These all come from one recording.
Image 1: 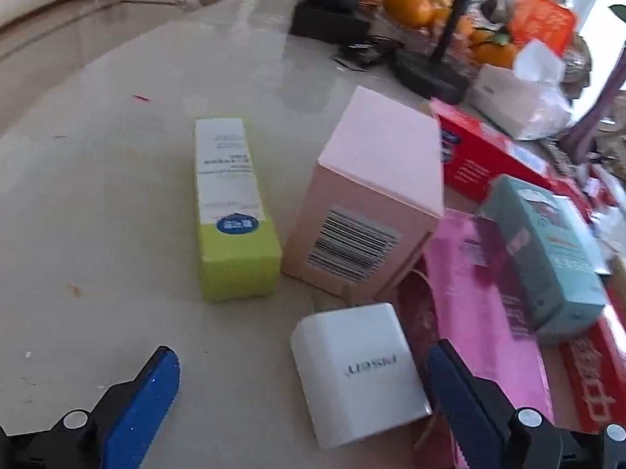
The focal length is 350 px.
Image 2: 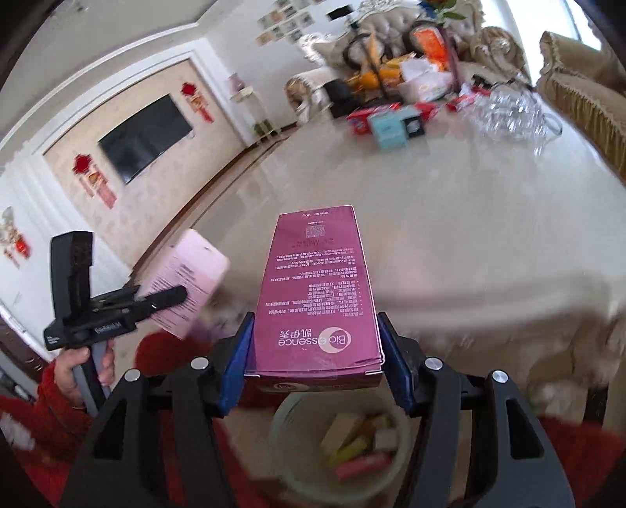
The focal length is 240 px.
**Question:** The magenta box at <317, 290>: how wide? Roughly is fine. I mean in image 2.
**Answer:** Close to 54 mm.

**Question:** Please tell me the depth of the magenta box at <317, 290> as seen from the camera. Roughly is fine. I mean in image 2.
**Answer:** I'd say 113 mm.

